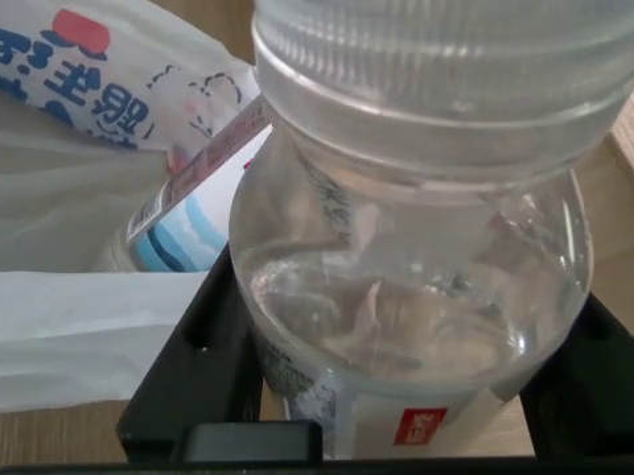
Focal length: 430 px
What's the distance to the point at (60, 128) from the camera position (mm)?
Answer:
Around 262 millimeters.
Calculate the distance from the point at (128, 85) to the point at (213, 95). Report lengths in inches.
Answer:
Around 2.0 inches.
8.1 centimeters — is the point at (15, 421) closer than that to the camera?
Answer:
No.
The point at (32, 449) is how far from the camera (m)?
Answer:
Around 0.190 meters.
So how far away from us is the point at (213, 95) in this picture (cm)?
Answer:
Around 28.5 centimeters.
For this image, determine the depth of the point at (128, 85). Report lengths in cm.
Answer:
Around 27.0 centimeters.
